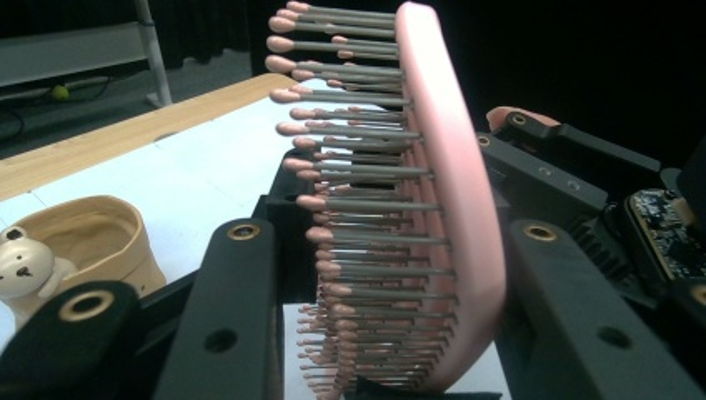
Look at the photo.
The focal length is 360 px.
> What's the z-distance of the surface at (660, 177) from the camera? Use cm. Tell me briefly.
Roughly 12.3 cm from the viewpoint.
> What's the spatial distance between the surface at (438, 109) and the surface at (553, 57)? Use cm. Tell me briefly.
Estimated: 91.6 cm.
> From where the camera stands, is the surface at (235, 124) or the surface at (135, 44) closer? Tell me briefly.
Going with the surface at (235, 124).
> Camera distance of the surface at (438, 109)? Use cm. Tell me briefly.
7.3 cm, roughly.
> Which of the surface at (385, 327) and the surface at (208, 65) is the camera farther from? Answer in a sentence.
The surface at (208, 65) is deeper.
